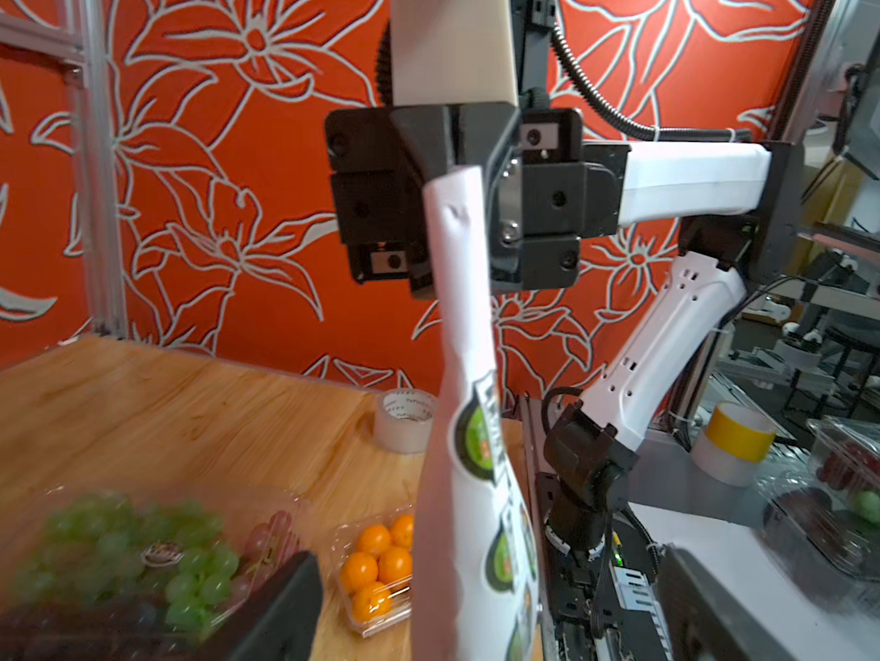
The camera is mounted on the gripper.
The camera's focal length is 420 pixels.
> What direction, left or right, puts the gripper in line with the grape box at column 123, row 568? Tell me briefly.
Hmm, left.
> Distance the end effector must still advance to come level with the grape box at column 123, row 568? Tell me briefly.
Around 0.125 m forward.
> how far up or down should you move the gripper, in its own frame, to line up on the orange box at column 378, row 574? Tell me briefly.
That's 0.263 m down, gripper frame.
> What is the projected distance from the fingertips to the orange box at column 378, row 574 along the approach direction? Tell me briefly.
Something like 0.182 m.
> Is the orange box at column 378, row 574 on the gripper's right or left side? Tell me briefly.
It's left for the orange box at column 378, row 574.
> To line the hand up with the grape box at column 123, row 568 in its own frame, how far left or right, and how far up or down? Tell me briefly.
Shift 0.245 m left and 0.176 m down.
